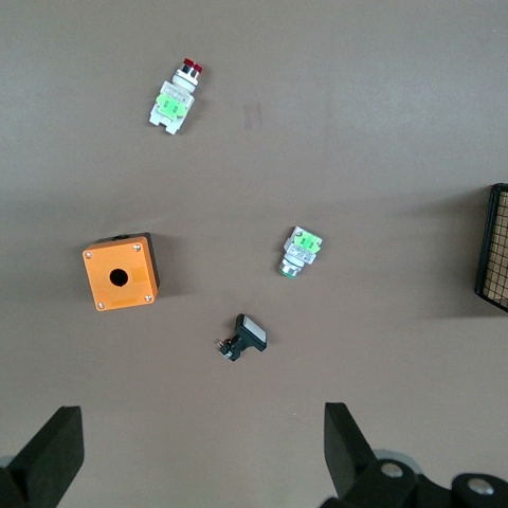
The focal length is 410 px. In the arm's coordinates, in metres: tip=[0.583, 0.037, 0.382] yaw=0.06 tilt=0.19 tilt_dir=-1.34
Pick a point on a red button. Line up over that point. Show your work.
Red button: at (173, 98)
Going straight down, the gripper lands at: (213, 225)
Offset right in the picture ~ -0.041 m
Offset up in the picture ~ 0.155 m
Picture right, in the arm's axes = (cos(yaw), sin(yaw)) = (cos(0.06), sin(0.06)) = (0.998, 0.060)
Picture up, in the arm's axes = (-sin(yaw), cos(yaw)) = (-0.060, 0.998)
Move = offset right * picture right + offset up * picture up = -0.041 * (0.998, 0.060) + 0.155 * (-0.060, 0.998) = (-0.050, 0.152) m
New position = tip + move = (0.583, 0.037) + (-0.050, 0.152) = (0.533, 0.189) m
Distance to move = sqrt((-0.050)**2 + 0.152**2) = 0.160 m
Lined up before the move (within 0.02 m)? 0.160 >= 0.02, so no
